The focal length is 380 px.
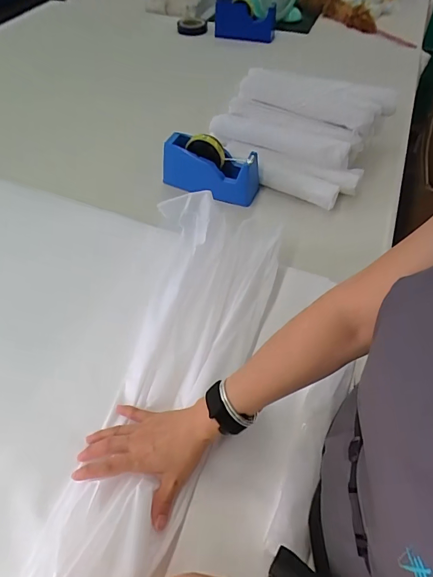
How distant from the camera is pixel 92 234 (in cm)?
70.2

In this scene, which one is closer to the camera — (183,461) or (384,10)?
(183,461)

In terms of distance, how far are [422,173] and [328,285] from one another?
29.46 inches

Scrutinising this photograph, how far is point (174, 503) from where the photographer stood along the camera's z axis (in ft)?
1.426

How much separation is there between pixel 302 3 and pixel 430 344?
52.41 inches

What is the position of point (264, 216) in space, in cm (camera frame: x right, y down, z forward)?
(8.5, -13.0, 68.9)

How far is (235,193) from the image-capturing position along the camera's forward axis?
747 mm

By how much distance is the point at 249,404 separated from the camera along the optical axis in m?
0.411

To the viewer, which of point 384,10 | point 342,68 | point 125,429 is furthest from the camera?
point 384,10

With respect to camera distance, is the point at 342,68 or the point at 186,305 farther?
the point at 342,68

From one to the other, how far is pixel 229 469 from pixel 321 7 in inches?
57.83

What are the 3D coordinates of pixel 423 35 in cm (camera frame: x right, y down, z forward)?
(88.8, -108.6, 164.5)

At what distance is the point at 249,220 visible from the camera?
662 millimetres

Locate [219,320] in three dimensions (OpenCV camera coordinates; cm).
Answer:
(0.5, 4.8, 57.2)

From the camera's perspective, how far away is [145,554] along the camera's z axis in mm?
404

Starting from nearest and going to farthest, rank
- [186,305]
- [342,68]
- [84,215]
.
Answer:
[186,305] < [84,215] < [342,68]

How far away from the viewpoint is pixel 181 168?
73.5 centimetres

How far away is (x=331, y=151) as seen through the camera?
743mm

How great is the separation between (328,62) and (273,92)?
415mm

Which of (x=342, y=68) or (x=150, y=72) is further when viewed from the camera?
(x=342, y=68)

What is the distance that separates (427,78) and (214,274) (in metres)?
1.196

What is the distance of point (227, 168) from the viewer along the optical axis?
750 mm

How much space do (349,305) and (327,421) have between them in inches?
8.38
